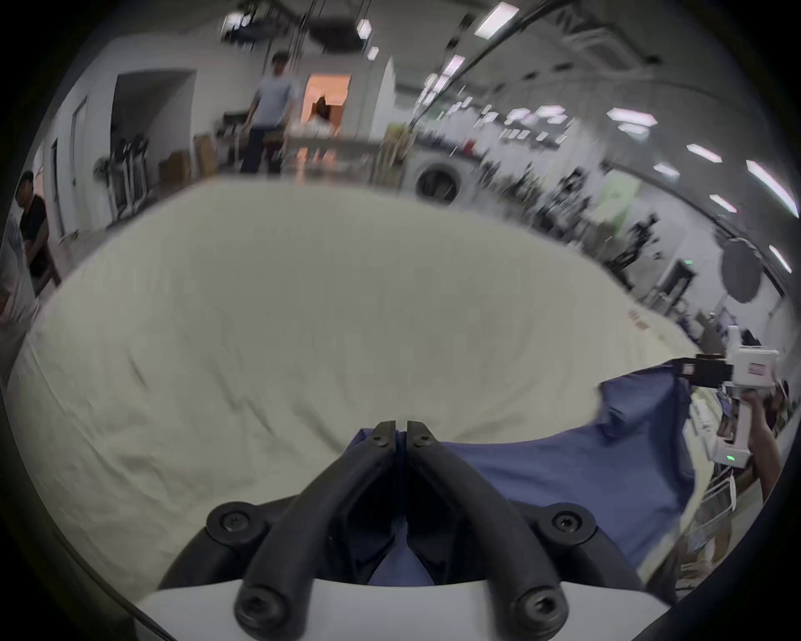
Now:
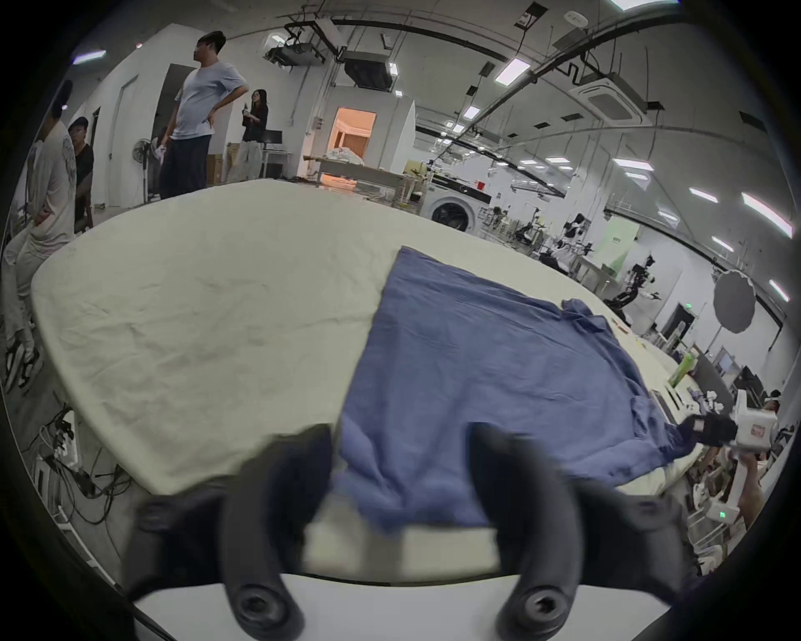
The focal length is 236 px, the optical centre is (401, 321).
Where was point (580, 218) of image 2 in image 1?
[576, 173]
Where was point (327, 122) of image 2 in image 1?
[297, 95]
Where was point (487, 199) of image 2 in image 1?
[477, 161]
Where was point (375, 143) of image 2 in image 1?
[352, 106]
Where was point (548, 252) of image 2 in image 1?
[544, 210]
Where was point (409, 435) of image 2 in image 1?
out of view
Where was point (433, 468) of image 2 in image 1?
out of view
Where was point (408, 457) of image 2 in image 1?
out of view
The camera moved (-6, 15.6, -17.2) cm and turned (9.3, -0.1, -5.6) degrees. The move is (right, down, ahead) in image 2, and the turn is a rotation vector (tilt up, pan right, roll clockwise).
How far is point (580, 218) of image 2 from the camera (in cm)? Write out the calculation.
Same point in image 1: (576, 173)
Lens distortion: too large to triangulate
Depth by eye: about 379.1 cm
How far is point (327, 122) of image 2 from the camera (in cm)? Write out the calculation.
Same point in image 1: (297, 95)
Lens distortion: too large to triangulate
Depth by eye: about 485.9 cm
